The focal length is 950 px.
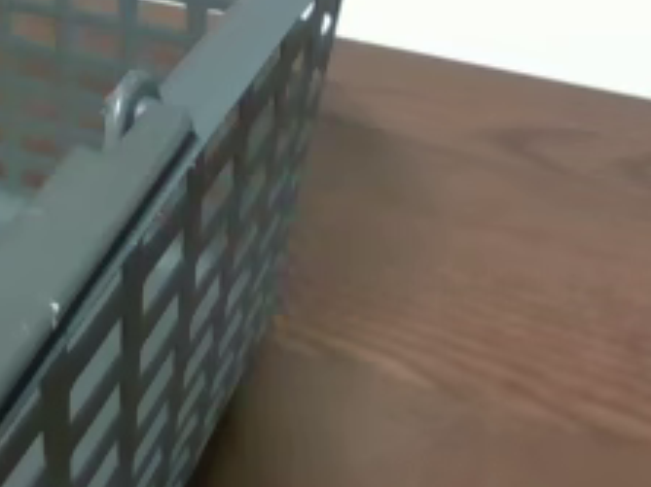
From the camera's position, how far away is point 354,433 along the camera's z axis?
467mm

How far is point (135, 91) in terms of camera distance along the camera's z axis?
0.15m

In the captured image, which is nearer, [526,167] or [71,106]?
[71,106]

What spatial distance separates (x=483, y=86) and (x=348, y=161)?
0.500 ft

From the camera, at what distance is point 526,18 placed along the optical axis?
2.387ft

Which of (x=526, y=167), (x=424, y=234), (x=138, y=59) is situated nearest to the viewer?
(x=138, y=59)

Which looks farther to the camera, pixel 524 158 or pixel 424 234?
pixel 524 158

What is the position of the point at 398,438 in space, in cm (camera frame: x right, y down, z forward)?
(3.4, 9.4, 46.7)

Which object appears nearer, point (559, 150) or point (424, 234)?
point (424, 234)

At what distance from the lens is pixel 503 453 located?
0.47 metres

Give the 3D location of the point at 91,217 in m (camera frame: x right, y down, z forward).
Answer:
(-0.034, -0.004, 0.135)

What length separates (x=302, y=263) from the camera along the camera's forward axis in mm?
555

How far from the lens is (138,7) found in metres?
0.44

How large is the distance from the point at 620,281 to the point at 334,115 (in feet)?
0.74

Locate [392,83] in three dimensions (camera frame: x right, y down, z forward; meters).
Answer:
(0.048, -0.121, 0.724)

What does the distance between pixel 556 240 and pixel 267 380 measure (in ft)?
0.70

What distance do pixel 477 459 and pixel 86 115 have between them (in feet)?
0.85

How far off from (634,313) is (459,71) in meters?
0.27

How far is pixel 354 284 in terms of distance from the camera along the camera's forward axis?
54.7 centimetres

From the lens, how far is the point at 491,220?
60.6 centimetres

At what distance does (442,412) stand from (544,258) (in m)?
0.14

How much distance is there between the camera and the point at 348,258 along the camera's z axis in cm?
56.5

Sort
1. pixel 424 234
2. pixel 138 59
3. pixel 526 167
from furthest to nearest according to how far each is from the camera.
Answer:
pixel 526 167
pixel 424 234
pixel 138 59
